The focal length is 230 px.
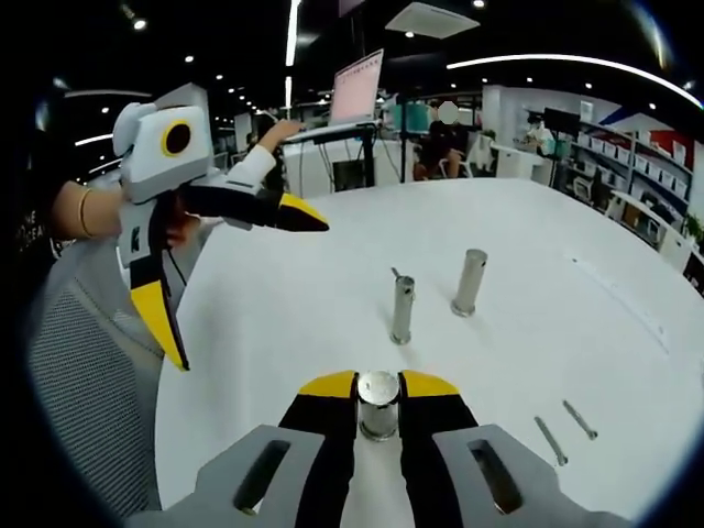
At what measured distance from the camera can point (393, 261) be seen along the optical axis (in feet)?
0.960

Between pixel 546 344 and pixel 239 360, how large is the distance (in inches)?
11.17

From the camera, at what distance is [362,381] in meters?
0.102

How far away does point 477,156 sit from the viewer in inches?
116.57

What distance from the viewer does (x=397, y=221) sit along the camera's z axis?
39.6cm

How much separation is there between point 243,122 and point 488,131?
16.497ft

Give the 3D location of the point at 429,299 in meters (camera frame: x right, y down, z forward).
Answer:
(0.064, 0.033, 0.231)

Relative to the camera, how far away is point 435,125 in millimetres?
1901

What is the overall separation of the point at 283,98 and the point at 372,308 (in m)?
5.441

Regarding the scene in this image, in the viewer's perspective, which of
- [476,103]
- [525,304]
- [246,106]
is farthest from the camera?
[476,103]

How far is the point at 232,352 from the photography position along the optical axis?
178mm

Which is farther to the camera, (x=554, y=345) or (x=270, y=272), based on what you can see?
(x=270, y=272)

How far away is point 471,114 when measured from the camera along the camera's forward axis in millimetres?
4447

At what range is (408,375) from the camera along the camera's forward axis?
0.345 ft

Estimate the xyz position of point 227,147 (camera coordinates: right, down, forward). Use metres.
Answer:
(-3.005, -2.570, 3.832)

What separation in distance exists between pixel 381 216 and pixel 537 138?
4.420 m

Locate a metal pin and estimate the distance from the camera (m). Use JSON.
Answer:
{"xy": [380, 408], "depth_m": 0.095}

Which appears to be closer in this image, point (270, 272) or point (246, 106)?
point (270, 272)
